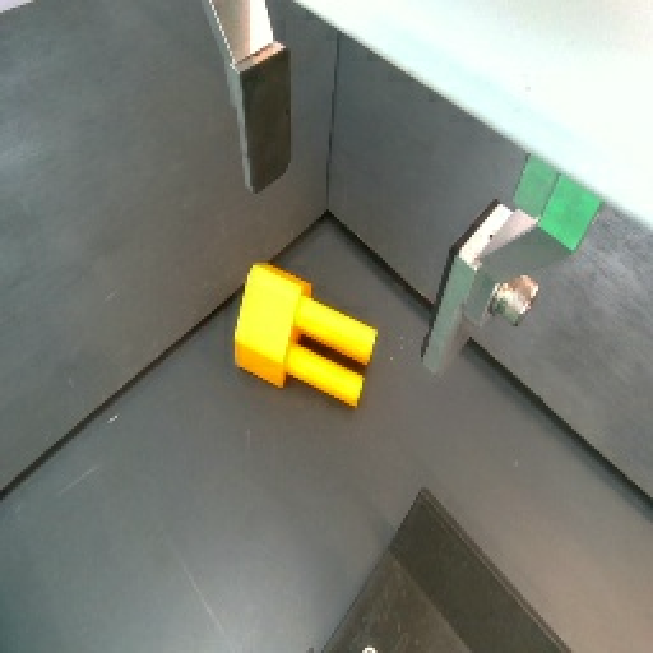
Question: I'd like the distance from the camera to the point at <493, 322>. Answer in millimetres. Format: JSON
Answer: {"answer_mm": 327}

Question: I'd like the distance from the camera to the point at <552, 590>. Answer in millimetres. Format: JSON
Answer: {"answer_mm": 256}

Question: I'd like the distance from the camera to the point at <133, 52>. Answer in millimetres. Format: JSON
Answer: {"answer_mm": 309}

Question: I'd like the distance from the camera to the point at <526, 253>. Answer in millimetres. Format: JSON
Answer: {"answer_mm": 101}

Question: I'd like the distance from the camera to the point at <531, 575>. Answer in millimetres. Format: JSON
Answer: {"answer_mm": 260}

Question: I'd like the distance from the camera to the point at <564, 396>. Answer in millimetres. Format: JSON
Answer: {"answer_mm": 301}

